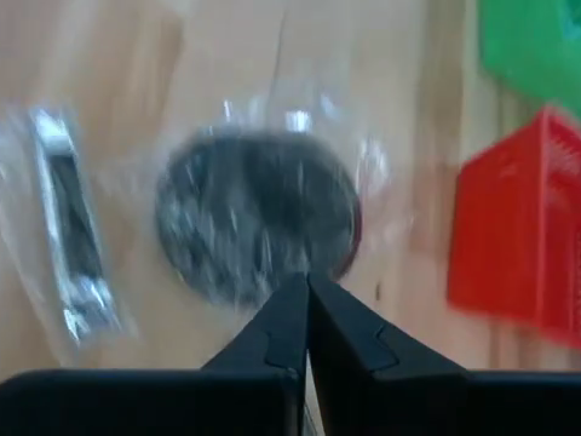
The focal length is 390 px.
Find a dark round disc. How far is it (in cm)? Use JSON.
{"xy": [257, 212], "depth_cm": 16.9}
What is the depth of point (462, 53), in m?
0.26
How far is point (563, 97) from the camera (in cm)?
27.6
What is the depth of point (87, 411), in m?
0.04
